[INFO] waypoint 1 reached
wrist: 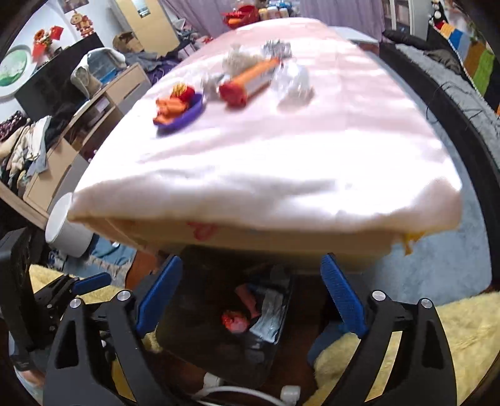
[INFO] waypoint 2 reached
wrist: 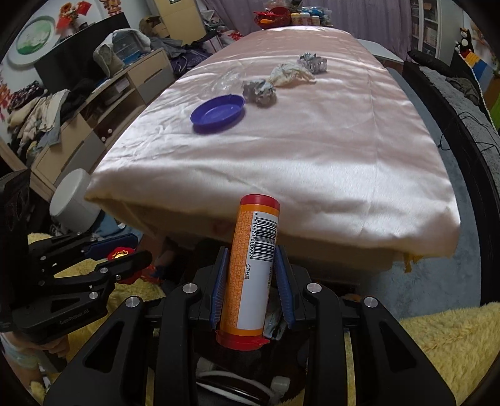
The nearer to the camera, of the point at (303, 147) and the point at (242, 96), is the point at (303, 147).
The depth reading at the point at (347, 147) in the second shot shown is 16.4 centimetres.
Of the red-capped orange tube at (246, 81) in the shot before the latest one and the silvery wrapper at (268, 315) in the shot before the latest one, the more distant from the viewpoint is the silvery wrapper.
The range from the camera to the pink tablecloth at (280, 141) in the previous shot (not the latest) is 14.5 centimetres.
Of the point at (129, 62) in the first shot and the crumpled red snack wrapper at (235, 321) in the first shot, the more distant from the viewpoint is the point at (129, 62) in the first shot.
